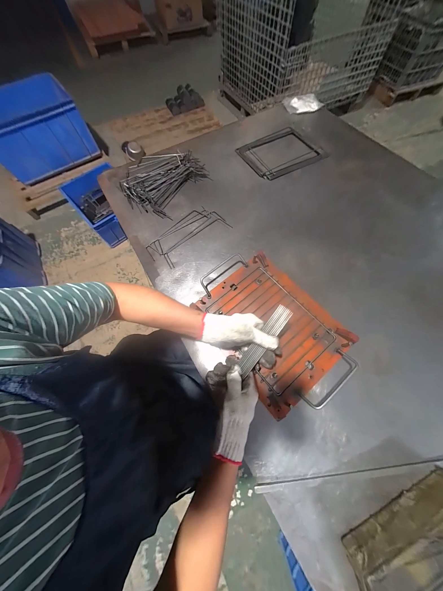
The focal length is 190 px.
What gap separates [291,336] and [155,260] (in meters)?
0.41

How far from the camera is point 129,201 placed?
633mm

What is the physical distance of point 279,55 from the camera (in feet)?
4.18

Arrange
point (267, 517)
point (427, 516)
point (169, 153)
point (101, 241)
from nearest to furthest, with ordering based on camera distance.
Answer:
point (427, 516)
point (169, 153)
point (267, 517)
point (101, 241)

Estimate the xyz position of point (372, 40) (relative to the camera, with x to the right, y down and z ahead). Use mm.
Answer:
(1104, -1857, 1391)

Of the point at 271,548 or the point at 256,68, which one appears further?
the point at 256,68

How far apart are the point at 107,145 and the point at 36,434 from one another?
261.4cm

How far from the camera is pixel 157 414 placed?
0.39 metres

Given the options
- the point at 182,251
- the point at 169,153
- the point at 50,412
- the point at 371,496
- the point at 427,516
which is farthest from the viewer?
the point at 169,153

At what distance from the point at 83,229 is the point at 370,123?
2825 millimetres

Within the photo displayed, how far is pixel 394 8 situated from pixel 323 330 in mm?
2642

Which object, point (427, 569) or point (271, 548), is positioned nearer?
point (427, 569)

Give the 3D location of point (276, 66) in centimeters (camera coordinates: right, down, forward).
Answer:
(39.0, -162.9, 135.6)

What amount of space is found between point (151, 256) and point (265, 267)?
1.066ft

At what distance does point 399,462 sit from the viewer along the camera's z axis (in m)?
0.34

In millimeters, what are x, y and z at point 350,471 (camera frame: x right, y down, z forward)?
(234, 318, 345)

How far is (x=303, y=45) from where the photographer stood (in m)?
1.25

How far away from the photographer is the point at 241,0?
1343 millimetres

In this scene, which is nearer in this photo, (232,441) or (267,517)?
(232,441)

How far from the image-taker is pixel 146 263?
0.55m

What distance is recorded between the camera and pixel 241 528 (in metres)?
0.81

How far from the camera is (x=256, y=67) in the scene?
1.51 metres

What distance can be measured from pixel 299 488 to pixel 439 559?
0.21m
